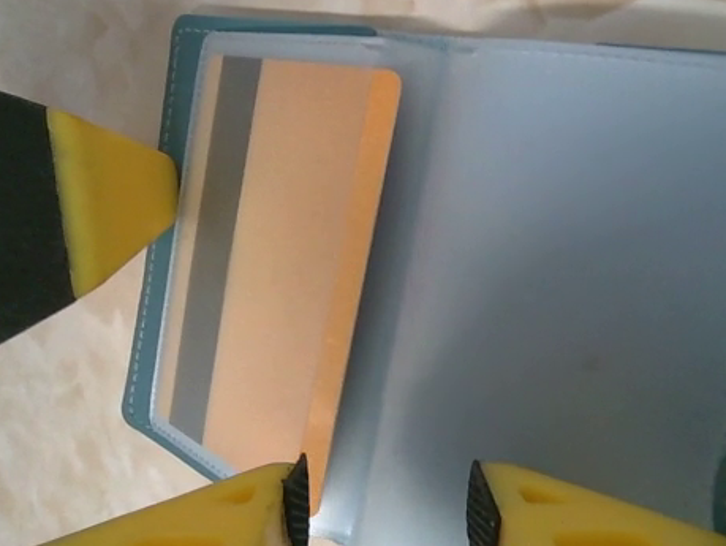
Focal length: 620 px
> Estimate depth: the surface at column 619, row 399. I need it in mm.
90 mm.
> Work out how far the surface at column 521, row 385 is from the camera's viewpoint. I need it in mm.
99 mm.
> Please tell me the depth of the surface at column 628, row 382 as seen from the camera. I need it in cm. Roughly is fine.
9 cm.
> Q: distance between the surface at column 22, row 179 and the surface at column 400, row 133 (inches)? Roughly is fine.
3 in.
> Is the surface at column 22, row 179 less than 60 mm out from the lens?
No.
